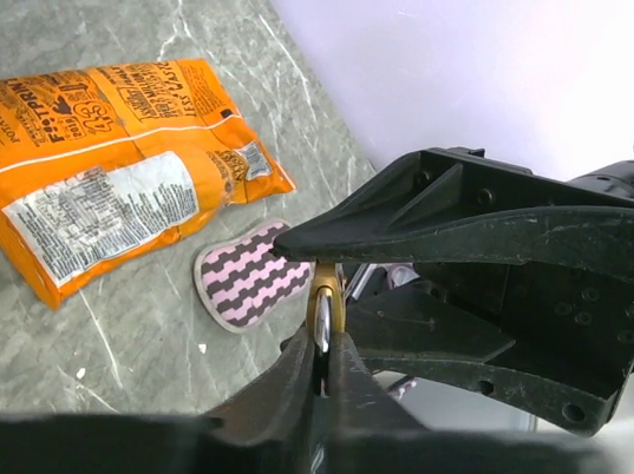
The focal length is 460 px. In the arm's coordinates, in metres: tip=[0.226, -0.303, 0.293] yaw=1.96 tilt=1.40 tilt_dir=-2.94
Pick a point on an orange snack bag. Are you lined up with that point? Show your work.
Orange snack bag: pixel (104, 164)
Spot straight below the gripper: (42, 421)
Error right in the picture ≈ -0.018 m (measured in the arm's xy plane; from this camera angle, the point appears right of the landing spot)
Error up in the picture ≈ 0.193 m
Picture right, in the arm's axes = (cos(yaw), sin(yaw)) = (cos(1.96), sin(1.96)) = (-0.379, 0.925)
Picture up, in the arm's axes = (-sin(yaw), cos(yaw)) = (-0.925, -0.379)
Move = error right × picture right + error up × picture up = -0.018 × (-0.379, 0.925) + 0.193 × (-0.925, -0.379) = (-0.172, -0.090) m
Target = tip + move = (0.226, -0.303) + (-0.172, -0.090) = (0.054, -0.393) m
Distance to move = √((-0.172)² + (-0.090)²) = 0.194 m
Lined up (within 0.02 m)? 0.194 ≥ 0.02, so no
